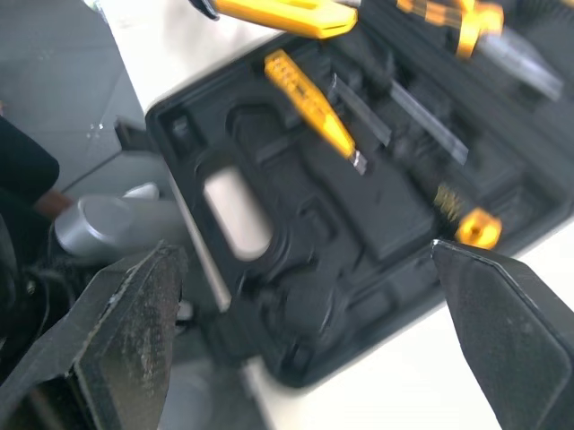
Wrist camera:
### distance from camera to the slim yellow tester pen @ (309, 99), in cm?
About 25.0 centimetres

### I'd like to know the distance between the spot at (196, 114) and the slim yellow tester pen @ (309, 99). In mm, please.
About 89 millimetres

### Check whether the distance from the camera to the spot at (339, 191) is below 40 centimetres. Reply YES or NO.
YES

